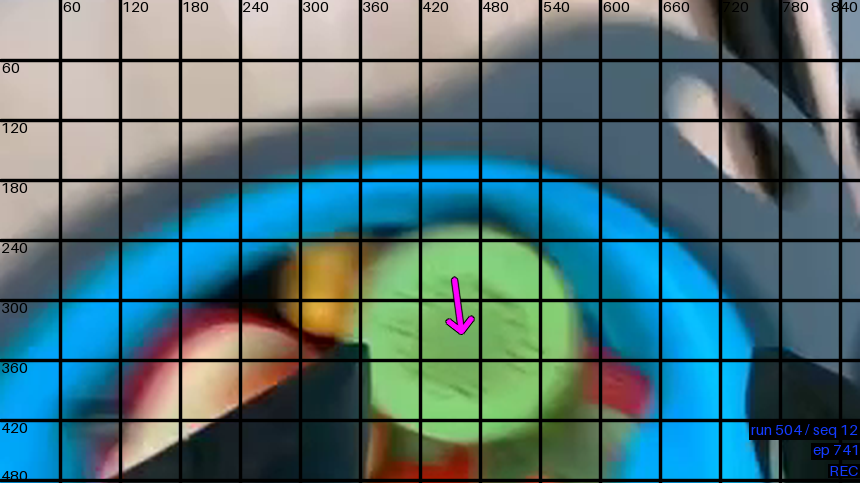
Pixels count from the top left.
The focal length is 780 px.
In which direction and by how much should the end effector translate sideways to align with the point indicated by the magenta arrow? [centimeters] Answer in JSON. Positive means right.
{"right_cm": -1.6}
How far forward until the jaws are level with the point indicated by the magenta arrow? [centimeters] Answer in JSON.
{"value_cm": 4.6}
